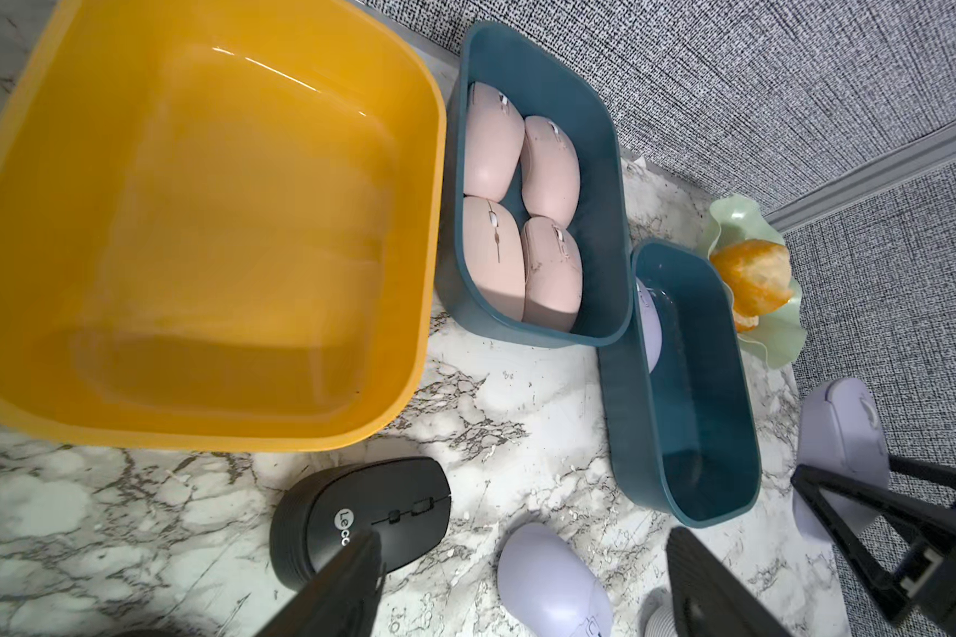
fingertip distance (the black mouse at (390, 497)): 5 inches
the yellow tub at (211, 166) approach-axis distance ahead of gripper: 7 inches
jaw tips to the white mouse at (551, 591) forward along the approach axis: 3 inches
the yellow tub lateral side relative to the gripper: left
